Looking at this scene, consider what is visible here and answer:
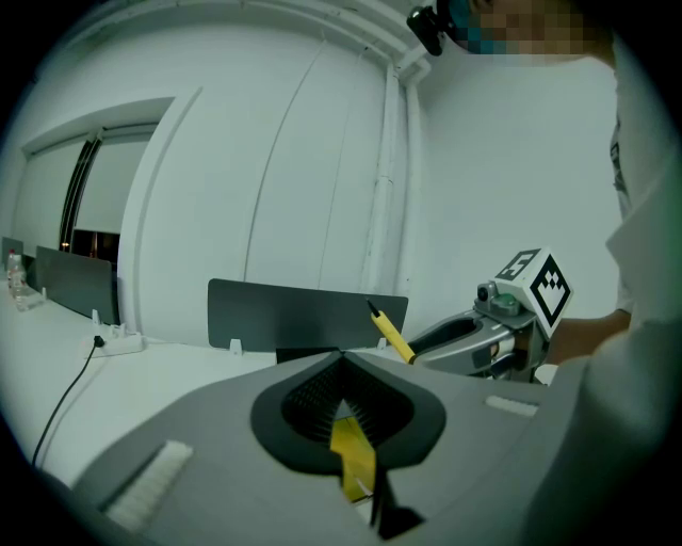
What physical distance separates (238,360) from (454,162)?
1.452m

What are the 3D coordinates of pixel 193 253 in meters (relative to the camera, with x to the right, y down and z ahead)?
(-0.548, -0.070, 0.470)

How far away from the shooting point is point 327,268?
700 mm

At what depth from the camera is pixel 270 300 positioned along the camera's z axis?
1.610 feet

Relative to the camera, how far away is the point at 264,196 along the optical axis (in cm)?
56.8

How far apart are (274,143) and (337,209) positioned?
40.7cm

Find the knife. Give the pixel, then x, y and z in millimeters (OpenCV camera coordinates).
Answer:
[391, 334], at (51, 63, 153)

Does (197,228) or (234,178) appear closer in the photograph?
(197,228)

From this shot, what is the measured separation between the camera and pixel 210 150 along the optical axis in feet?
1.463

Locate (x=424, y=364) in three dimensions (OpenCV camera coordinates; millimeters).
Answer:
(77, 86, 128)

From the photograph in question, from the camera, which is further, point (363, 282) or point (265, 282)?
point (363, 282)

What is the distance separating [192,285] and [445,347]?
29.28 inches

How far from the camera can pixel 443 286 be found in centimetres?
78.5

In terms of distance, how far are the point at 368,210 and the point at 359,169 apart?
0.221 m

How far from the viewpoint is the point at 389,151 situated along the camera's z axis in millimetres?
712

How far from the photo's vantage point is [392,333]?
154 mm

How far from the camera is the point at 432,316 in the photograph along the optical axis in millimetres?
814

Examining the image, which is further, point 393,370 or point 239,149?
point 239,149
